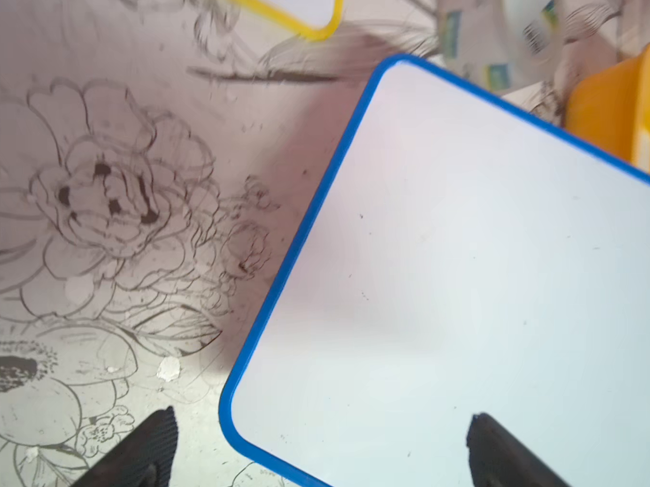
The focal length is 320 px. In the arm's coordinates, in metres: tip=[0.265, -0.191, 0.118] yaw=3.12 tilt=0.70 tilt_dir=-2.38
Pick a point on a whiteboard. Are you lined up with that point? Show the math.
Whiteboard: pixel (500, 276)
Spot straight below the gripper: (261, 372)
Error right in the image ≈ 0.108 m
Error up in the image ≈ 0.036 m
Image right, in the arm's axes = (cos(yaw), sin(yaw)) = (cos(3.12), sin(3.12)) = (-1.000, 0.022)
Image up, in the arm's axes = (-sin(yaw), cos(yaw)) = (-0.022, -1.000)
Move = error right * image right + error up * image up = 0.108 * (-1.000, 0.022) + 0.036 * (-0.022, -1.000) = (-0.109, -0.034) m
Target = tip + move = (0.265, -0.191) + (-0.109, -0.034) = (0.156, -0.225) m
Length of the move = sqrt((-0.109)^2 + (-0.034)^2) = 0.114 m
Lined up (within 0.02 m)? 0.114 >= 0.02, so no
